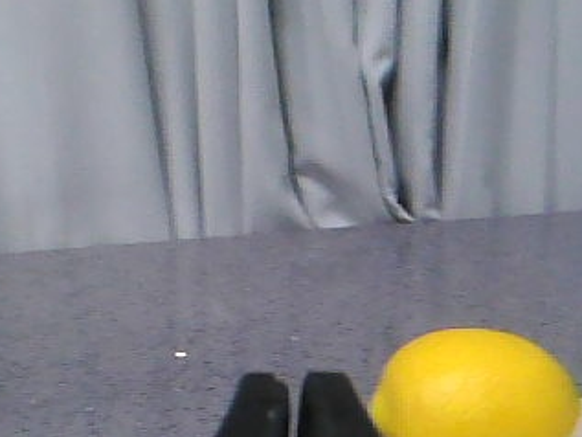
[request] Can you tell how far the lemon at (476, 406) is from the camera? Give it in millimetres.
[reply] about 359mm
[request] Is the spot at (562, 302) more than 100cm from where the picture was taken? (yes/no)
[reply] no
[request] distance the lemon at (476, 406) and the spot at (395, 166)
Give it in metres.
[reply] about 0.423m
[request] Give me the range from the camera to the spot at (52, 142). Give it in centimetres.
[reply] about 68.7cm
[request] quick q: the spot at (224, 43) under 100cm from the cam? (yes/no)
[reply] yes
